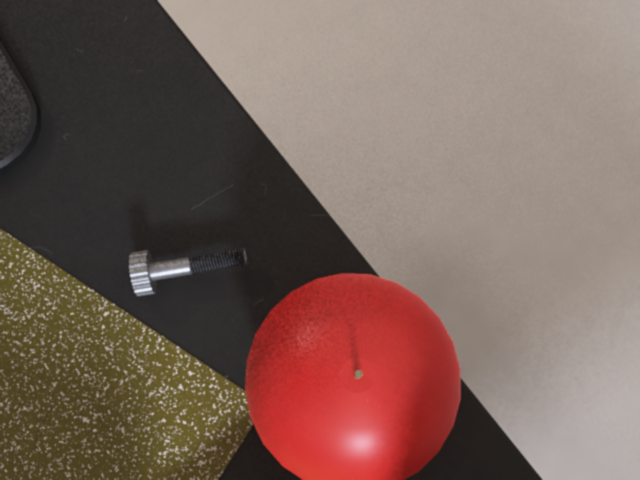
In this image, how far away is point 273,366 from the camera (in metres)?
0.267

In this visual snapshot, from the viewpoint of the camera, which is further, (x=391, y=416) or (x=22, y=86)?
(x=22, y=86)

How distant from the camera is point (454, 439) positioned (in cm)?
32.5

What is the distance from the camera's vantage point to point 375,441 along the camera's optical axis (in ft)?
0.842

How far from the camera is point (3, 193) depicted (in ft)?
1.145

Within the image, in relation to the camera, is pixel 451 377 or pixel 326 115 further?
pixel 326 115

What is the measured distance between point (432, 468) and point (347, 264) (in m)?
0.095

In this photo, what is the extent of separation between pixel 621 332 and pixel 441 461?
0.959 metres

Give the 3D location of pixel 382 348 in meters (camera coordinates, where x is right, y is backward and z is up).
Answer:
(0.021, -0.260, -0.037)

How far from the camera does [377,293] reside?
0.274m

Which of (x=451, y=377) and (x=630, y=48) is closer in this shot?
(x=451, y=377)

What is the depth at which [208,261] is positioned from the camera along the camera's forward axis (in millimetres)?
330

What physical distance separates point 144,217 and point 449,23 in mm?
1064

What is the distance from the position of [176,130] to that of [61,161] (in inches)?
2.15

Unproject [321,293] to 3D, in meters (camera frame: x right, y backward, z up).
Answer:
(0.001, -0.276, -0.019)

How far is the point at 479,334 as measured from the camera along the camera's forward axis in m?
1.184

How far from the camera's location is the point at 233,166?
352 mm
